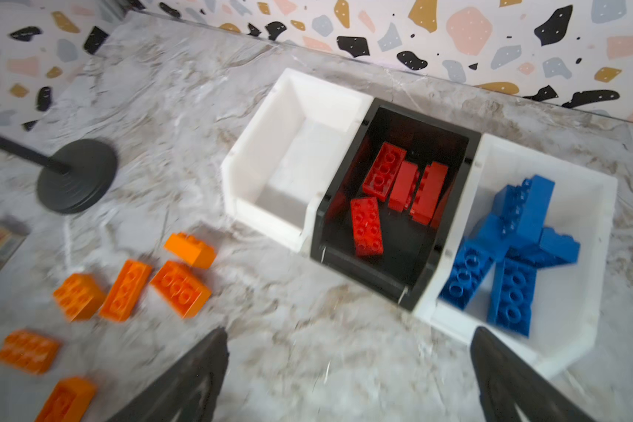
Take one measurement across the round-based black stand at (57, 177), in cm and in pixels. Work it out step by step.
True size ≈ 9.7 cm
Edge pixels: (57, 212), (58, 149)
Size in pixels = sqrt((58 - 57)^2 + (212 - 149)^2) = 63 px
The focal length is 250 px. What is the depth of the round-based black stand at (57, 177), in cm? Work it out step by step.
Distance from the camera = focal length * true size / size in pixels = 250 * 9.7 / 63 = 38.5 cm
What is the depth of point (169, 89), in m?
0.428
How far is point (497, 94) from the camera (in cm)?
35.8
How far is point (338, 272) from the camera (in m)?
0.270
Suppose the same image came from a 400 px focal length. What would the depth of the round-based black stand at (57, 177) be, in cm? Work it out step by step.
Distance from the camera = focal length * true size / size in pixels = 400 * 9.7 / 63 = 61.6 cm
